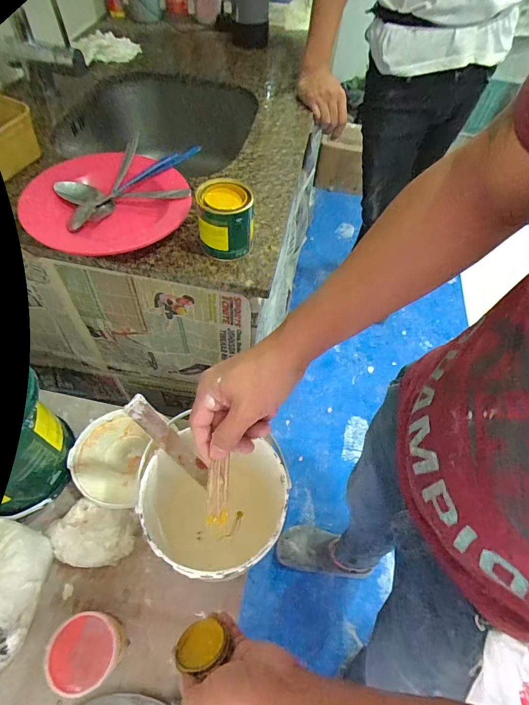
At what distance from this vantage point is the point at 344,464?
1.319 m

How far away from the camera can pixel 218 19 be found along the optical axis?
1004 mm

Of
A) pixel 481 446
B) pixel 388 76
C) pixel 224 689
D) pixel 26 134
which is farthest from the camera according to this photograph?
pixel 388 76

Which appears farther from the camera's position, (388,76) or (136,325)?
(388,76)

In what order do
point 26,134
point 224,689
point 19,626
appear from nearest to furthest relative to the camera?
1. point 224,689
2. point 19,626
3. point 26,134

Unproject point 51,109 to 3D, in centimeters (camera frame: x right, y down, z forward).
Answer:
(-42.3, -48.3, 74.3)

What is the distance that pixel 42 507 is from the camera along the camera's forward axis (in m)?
0.590

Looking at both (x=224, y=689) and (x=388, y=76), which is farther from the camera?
(x=388, y=76)

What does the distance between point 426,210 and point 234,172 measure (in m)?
0.389

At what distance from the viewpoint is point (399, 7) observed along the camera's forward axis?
90.8 cm

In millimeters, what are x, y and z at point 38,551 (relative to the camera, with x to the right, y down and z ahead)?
(-327, 287, 540)

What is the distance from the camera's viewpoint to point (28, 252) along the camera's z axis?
0.511 m

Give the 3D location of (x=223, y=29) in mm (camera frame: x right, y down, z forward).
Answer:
(-113, -900, 1041)

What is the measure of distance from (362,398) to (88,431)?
1073mm

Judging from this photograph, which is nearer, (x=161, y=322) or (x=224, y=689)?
(x=224, y=689)

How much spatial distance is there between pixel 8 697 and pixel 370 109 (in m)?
1.389

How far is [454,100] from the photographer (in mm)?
1010

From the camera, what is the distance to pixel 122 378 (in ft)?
2.728

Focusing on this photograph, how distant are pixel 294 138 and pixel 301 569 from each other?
1.128 meters

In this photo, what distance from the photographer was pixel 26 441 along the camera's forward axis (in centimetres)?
51.2

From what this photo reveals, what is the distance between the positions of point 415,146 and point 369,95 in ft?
0.666

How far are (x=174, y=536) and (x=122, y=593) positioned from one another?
0.377 ft

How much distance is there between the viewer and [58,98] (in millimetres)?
731
